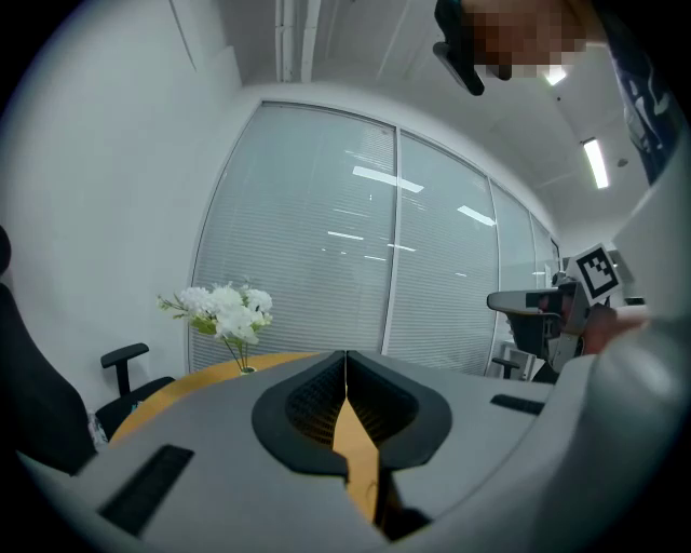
Query: Which is farther away in this picture, the surface at 346,406 or the surface at 219,145?
Result: The surface at 219,145 is more distant.
Query: Tell me the distance between the camera and the surface at 293,300. Round it.
Result: Somewhere near 80 centimetres.
Query: Is the surface at 489,312 farther from the camera than the surface at 365,221, or is it the other way around?
Result: The surface at 489,312 is further.
